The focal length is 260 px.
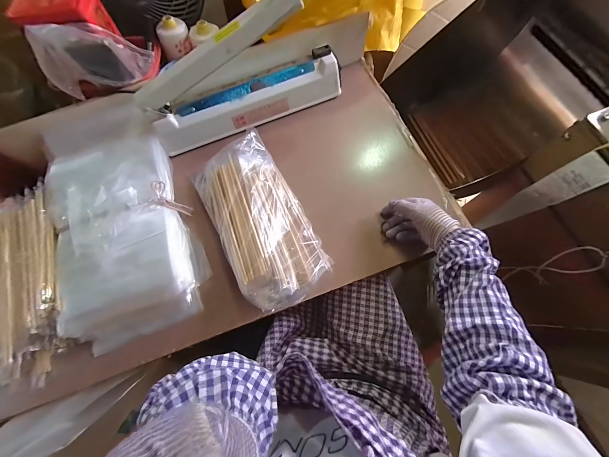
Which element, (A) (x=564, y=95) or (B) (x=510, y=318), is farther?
(A) (x=564, y=95)

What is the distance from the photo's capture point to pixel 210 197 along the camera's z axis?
0.509 m

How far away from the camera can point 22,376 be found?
433 mm

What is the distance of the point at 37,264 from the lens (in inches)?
17.86

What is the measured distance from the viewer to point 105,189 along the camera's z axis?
48.1cm

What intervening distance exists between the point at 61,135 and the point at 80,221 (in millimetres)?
203

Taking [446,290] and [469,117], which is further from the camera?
[469,117]

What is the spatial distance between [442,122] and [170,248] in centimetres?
78.6

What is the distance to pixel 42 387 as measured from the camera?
44.0 centimetres

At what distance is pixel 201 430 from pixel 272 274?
306 millimetres

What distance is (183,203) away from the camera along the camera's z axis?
0.558 metres

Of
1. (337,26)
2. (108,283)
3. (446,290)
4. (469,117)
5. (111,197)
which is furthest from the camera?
(469,117)

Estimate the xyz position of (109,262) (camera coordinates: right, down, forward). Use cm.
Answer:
(-32.8, 5.6, 43.4)

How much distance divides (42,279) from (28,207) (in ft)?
0.470

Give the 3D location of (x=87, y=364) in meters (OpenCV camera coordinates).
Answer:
(-0.377, 0.237, 0.450)

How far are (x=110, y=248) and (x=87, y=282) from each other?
63mm

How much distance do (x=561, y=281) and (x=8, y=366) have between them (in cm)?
103.9

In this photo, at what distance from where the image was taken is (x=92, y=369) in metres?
0.451

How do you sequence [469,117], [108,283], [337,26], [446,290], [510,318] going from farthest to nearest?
[469,117] > [337,26] > [108,283] > [446,290] > [510,318]

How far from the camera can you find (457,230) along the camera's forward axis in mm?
394

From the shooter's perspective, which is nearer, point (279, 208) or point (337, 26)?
point (279, 208)

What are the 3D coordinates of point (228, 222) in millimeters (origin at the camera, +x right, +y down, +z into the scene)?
(-138, -11, 466)

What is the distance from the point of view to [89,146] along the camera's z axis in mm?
542
